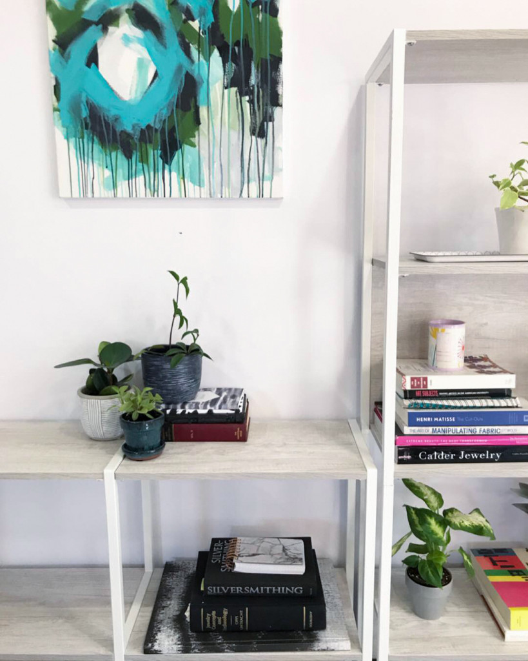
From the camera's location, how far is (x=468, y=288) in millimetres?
1616

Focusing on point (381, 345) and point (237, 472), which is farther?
point (381, 345)

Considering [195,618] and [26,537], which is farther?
[26,537]

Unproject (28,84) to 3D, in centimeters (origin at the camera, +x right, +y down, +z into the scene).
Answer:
(-65, -67, 157)

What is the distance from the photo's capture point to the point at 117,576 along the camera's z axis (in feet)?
4.41

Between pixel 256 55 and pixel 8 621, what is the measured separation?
1655mm

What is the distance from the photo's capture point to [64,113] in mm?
1562

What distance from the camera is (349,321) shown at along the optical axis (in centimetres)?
167

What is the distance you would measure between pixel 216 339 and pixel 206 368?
9cm

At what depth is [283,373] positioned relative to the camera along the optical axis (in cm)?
171

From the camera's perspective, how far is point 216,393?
1.62 meters

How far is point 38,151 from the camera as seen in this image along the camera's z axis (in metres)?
1.60

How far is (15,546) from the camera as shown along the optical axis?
181 centimetres

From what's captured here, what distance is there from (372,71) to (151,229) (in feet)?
2.37

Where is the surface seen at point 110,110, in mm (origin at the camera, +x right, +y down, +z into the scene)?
(-416, -595, 1555)

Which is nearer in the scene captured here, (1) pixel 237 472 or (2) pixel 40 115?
(1) pixel 237 472

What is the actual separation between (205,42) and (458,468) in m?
1.26

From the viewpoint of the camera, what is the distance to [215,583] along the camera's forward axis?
144 cm

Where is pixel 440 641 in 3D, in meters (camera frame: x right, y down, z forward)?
(0.44, 0.78, 1.44)

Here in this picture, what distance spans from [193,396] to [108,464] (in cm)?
30

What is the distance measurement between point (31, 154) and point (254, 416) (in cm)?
98
